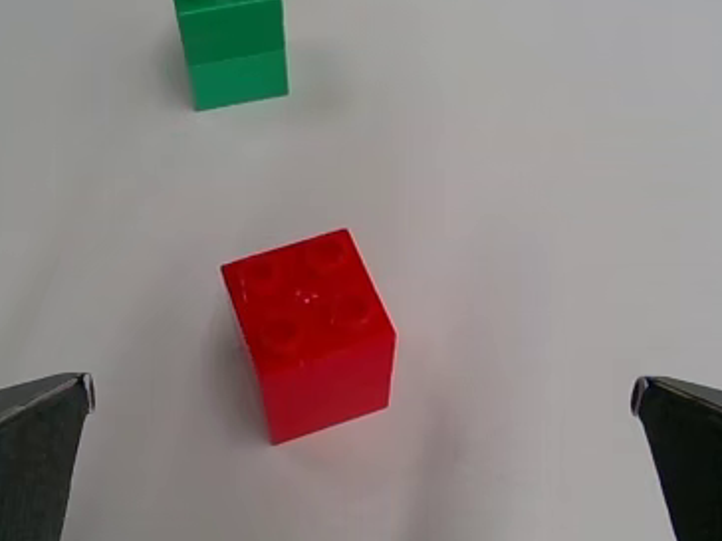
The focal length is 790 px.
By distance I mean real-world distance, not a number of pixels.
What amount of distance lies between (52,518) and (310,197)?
0.16 metres

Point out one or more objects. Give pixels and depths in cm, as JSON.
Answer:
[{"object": "red cube", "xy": [310, 335], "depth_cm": 16.4}]

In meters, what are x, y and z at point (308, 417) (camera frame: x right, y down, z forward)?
(-0.012, 0.035, 0.182)

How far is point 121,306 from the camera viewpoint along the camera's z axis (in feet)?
0.69

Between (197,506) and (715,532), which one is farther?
(197,506)

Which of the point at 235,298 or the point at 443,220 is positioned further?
the point at 443,220

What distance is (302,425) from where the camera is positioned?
18.3 cm

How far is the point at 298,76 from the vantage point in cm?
26.6

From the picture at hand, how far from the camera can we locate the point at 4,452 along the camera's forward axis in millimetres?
72

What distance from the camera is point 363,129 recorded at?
25.2 cm

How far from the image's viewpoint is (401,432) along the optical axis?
190 millimetres

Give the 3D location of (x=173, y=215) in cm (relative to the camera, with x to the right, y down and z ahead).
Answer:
(-5.6, -1.6, 23.1)

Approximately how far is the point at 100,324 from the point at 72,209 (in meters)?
0.04

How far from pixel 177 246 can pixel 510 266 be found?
0.09 meters

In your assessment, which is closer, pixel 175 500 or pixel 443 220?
pixel 175 500

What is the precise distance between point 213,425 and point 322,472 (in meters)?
0.03

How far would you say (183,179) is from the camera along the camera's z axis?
24.0cm

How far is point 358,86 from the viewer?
0.26 meters
